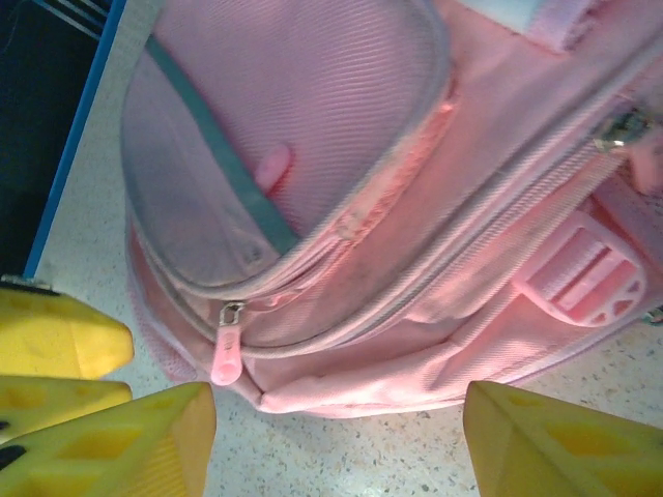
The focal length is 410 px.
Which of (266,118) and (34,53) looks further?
(34,53)

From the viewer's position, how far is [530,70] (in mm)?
125

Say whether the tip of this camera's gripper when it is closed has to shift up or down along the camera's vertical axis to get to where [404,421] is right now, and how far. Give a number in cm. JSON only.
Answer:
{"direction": "down", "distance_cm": 6.0}

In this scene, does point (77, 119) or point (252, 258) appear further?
point (77, 119)

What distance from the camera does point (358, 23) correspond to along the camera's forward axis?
6.19 inches

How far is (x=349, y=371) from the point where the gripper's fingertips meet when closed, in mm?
78

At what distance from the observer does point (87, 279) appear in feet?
1.493

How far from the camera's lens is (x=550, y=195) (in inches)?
5.26

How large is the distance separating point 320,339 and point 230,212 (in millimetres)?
63

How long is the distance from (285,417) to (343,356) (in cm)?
12.3

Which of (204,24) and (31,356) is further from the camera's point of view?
(204,24)

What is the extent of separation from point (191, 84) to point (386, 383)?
18.0 centimetres

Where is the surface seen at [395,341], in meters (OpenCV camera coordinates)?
(0.025, 0.036, 0.164)

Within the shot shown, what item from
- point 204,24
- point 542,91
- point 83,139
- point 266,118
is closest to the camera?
point 542,91

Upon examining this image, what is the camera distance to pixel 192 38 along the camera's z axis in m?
0.224

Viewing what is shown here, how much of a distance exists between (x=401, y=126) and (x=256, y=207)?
0.202ft

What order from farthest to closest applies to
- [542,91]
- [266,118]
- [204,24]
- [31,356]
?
[204,24] > [266,118] > [31,356] > [542,91]

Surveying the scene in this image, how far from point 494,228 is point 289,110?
98 millimetres

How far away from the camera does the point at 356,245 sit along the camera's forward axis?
160 millimetres

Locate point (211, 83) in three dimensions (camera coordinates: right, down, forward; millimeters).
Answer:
(-62, -87, 208)

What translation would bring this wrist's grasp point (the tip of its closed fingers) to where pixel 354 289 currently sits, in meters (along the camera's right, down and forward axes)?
(0.007, -0.020, 0.064)

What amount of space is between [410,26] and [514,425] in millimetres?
131

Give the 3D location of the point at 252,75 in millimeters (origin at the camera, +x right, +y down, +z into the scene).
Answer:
(-39, -85, 194)

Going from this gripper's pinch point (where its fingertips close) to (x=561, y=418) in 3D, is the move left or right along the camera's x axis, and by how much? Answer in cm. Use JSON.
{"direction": "right", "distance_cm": 3.9}

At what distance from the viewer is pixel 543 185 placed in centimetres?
12.8

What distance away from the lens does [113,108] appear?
1.649 feet

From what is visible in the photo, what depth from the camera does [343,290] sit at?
160mm
